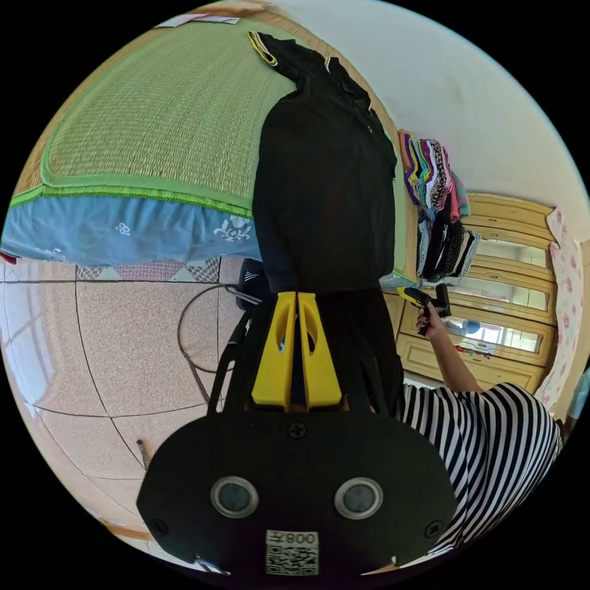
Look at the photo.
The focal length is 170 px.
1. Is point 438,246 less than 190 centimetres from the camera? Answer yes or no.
yes
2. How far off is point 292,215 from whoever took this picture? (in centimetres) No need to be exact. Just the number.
21
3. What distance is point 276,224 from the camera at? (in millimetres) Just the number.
190
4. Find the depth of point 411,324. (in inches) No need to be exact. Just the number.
53
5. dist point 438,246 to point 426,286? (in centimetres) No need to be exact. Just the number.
36
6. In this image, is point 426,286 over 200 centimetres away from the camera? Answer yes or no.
no
